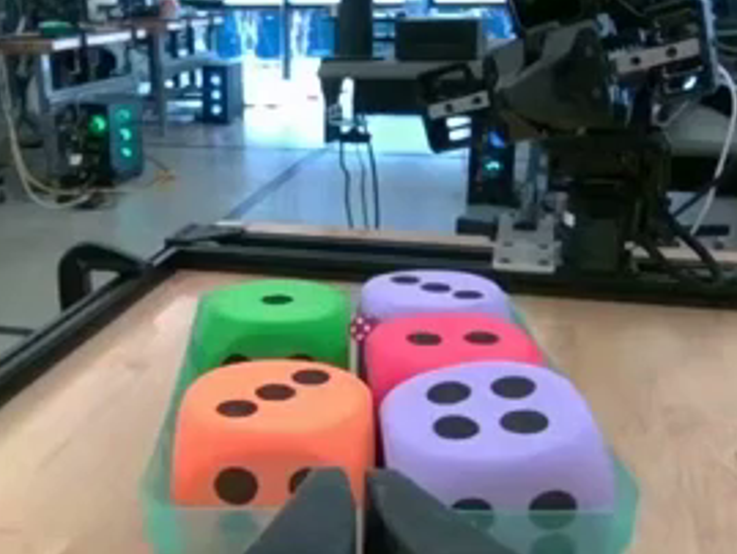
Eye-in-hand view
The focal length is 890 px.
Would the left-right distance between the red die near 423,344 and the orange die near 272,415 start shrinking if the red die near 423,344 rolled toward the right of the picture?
no
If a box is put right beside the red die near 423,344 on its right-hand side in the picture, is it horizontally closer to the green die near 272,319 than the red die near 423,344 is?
no
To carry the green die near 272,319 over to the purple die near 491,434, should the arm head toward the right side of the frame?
yes
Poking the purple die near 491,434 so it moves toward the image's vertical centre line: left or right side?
right
